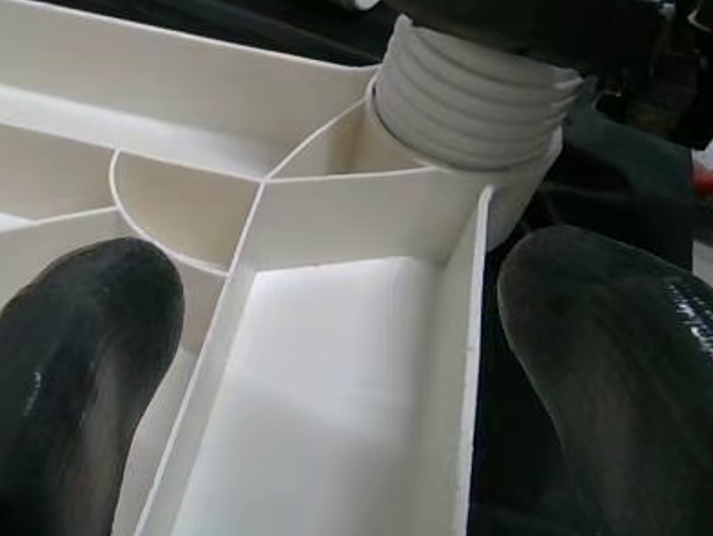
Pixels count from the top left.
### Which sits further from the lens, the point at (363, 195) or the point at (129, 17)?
The point at (129, 17)

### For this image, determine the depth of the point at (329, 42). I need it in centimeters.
27.0 centimeters

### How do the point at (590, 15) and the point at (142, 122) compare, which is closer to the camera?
The point at (590, 15)

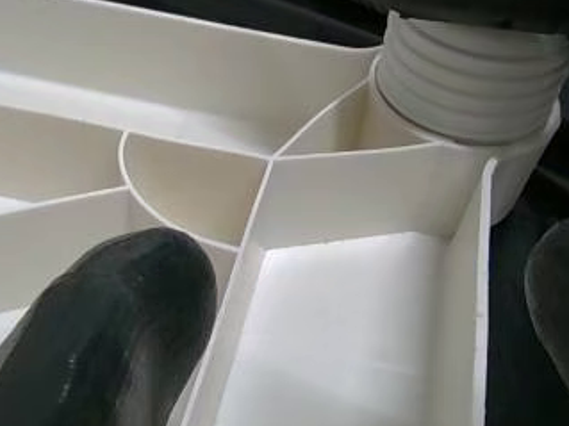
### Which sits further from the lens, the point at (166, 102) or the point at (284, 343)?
The point at (166, 102)

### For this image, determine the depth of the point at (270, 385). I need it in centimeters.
15.7 centimeters

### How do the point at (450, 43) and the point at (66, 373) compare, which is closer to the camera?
The point at (66, 373)

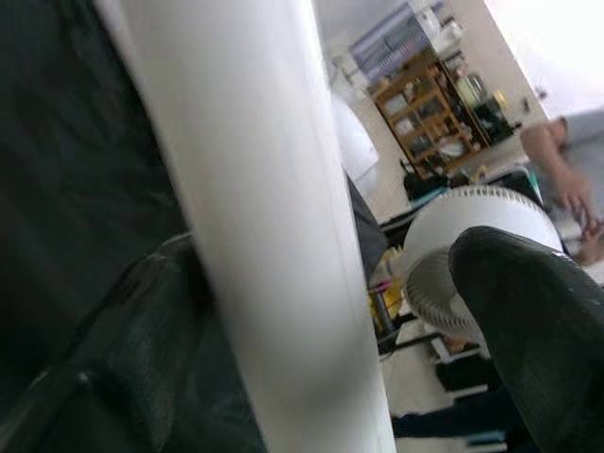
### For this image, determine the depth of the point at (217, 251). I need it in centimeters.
7.3 centimeters

